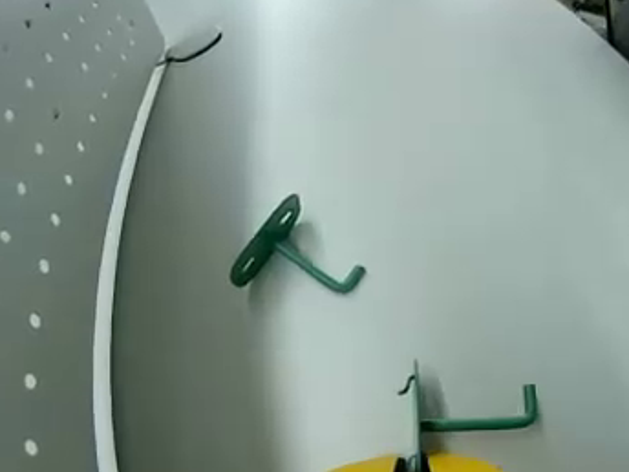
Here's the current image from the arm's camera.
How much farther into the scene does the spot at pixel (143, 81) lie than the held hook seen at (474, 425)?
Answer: 170 millimeters
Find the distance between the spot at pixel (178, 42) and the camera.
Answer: 346 millimeters
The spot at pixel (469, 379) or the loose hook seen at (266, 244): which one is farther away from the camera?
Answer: the loose hook seen at (266, 244)
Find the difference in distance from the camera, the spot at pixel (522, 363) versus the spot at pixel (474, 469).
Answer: 40 millimeters
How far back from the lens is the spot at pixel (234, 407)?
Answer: 140 millimeters
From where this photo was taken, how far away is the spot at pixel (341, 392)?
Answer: 132 millimeters
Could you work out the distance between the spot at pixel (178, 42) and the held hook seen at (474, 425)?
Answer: 404 millimeters
